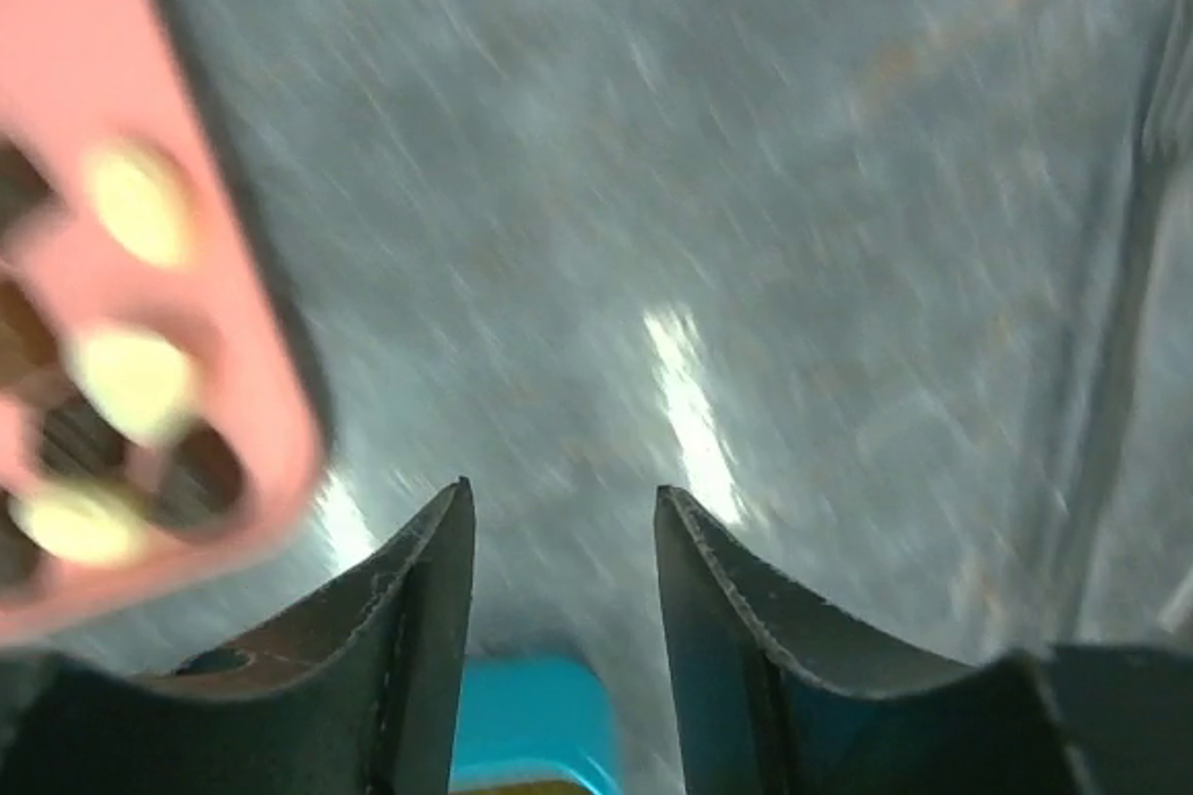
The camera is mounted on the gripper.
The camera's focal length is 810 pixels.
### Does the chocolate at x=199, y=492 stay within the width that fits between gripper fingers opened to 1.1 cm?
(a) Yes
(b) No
b

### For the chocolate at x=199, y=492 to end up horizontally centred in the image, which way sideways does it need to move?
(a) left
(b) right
b

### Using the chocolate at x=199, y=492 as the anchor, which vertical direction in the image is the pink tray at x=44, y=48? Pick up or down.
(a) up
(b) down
a

